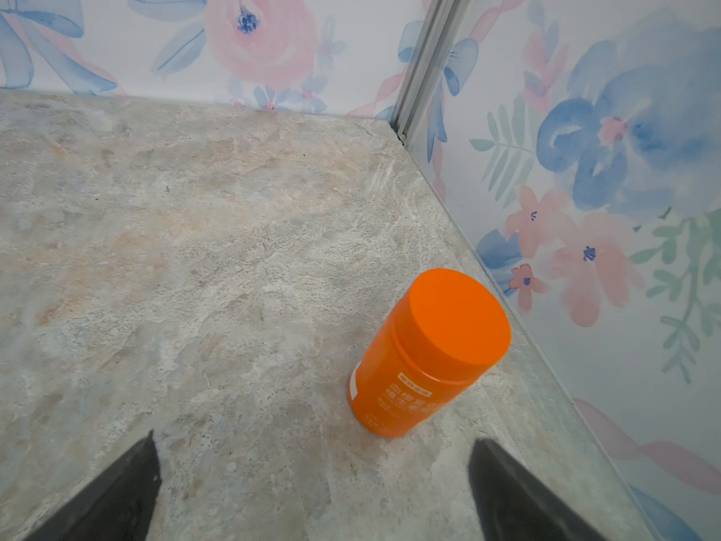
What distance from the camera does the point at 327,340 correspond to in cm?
25.8

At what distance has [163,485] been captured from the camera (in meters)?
0.074

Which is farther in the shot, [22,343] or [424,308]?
[22,343]

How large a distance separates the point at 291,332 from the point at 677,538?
330mm

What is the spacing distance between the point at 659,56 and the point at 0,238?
1.717ft

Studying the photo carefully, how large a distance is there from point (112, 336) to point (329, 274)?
0.174m

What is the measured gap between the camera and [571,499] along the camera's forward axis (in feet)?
0.798

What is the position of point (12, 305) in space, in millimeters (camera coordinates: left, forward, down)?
(240, 196, 23)

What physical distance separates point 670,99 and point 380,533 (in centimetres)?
35.1

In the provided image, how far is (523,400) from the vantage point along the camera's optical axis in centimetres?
28.0

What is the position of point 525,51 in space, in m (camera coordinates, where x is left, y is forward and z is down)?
(-0.173, 0.379, -0.220)

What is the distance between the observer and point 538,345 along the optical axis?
0.386 meters

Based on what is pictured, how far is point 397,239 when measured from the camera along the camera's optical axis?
1.168 ft

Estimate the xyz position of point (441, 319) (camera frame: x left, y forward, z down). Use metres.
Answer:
(-0.036, 0.159, 0.021)

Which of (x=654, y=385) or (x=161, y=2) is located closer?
(x=654, y=385)

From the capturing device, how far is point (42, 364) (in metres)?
0.182

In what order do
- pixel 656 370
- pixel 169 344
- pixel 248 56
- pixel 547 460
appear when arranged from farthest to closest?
pixel 248 56 > pixel 656 370 > pixel 547 460 > pixel 169 344

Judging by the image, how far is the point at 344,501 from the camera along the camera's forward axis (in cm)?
19.7

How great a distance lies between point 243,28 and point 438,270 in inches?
16.07

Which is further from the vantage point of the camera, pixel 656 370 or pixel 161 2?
pixel 161 2

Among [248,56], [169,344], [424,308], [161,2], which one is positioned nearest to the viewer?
[424,308]

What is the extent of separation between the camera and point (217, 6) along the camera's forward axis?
373 mm
